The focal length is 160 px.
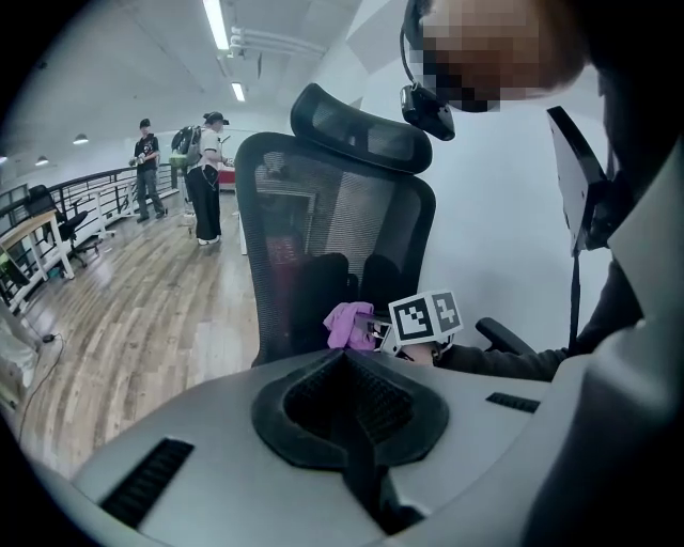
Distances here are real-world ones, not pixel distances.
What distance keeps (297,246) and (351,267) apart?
0.134 meters

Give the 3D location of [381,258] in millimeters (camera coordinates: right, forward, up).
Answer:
(102, 418, 34)

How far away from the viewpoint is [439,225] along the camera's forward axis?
19.78 inches

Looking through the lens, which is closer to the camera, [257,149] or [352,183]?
[257,149]

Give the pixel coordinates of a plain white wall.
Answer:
(502, 246)

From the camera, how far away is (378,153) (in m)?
0.339

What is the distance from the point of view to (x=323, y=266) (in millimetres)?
343

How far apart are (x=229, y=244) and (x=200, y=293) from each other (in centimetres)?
94.5

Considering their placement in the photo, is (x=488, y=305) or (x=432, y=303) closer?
(x=432, y=303)

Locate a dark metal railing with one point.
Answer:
(90, 185)

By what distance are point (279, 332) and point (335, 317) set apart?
126mm

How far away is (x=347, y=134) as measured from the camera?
0.975ft

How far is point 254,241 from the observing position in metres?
0.269

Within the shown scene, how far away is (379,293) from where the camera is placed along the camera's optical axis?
0.430 meters

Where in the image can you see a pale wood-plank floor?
(128, 310)

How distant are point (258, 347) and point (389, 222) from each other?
97.1 centimetres

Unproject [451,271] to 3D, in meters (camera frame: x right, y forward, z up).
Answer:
(0.360, 0.472, -0.003)

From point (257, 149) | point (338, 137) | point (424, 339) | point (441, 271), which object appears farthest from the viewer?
point (441, 271)

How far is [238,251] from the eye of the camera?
169.7 centimetres

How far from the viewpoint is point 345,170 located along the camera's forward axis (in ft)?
1.103
